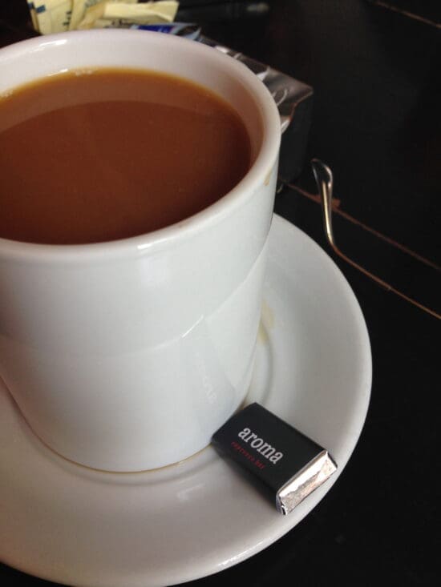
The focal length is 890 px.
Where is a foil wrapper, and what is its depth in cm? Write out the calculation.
Pixel: (274, 455)
Edge pixels: (228, 421), (317, 487)
Span in pixels = sqrt((317 - 228)^2 + (487 - 421)^2) = 111 px
Physical span ≈ 3.2 cm
Depth = focal length * physical span / span in pixels = 890 * 3.2 / 111 = 25.7 cm
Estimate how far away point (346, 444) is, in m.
0.26
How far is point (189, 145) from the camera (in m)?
0.25
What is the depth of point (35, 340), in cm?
22.4
